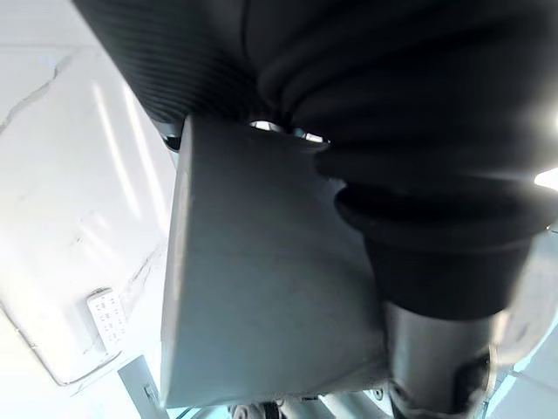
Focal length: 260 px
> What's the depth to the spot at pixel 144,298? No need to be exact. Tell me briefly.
Approximately 32 inches.
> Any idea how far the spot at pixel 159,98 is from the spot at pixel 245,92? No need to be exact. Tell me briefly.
approx 1 inch
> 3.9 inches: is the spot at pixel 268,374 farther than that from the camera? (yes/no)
no
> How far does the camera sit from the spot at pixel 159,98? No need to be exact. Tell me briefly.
Roughly 3 inches.
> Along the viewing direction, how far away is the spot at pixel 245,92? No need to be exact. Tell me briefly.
3 inches from the camera.
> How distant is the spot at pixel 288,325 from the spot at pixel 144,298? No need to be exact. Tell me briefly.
It's about 35 inches.
